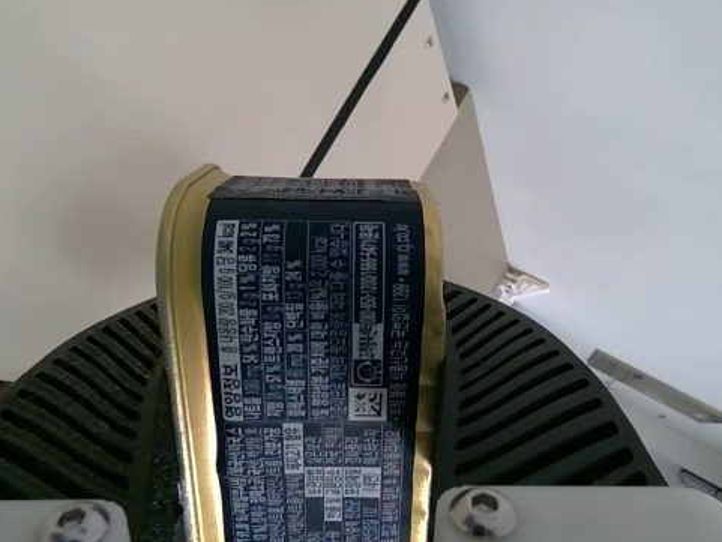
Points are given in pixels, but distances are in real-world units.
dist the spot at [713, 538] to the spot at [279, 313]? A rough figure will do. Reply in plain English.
I get 7 centimetres.
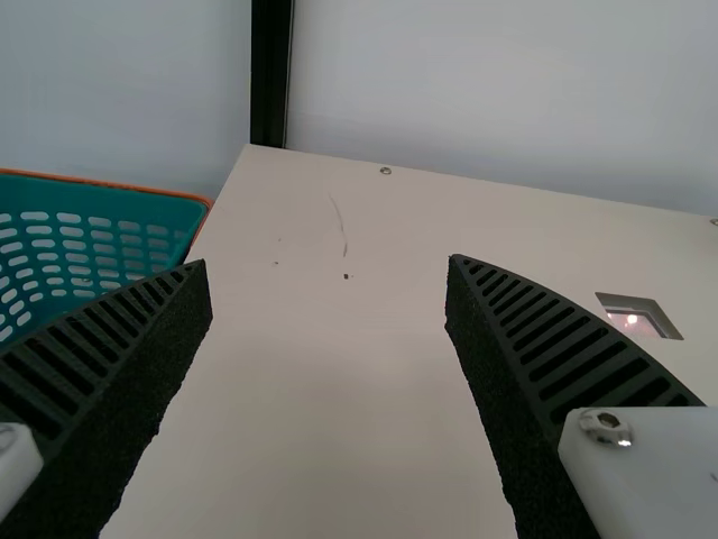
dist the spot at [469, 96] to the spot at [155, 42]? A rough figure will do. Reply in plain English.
I get 37 centimetres.
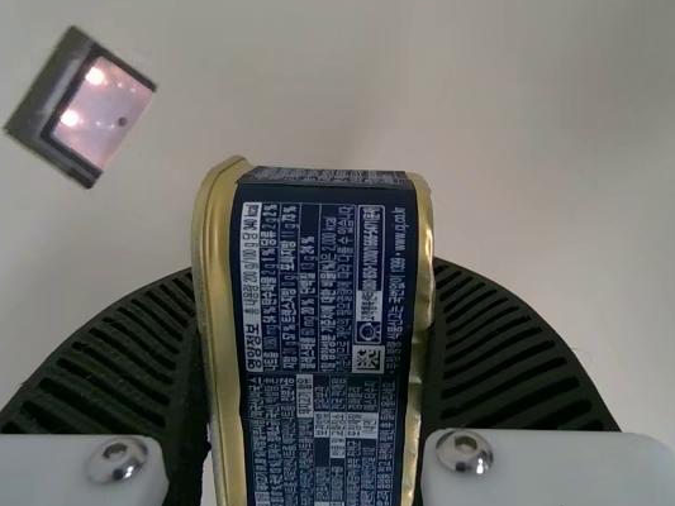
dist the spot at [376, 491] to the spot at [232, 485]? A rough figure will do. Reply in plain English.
I get 3 centimetres.
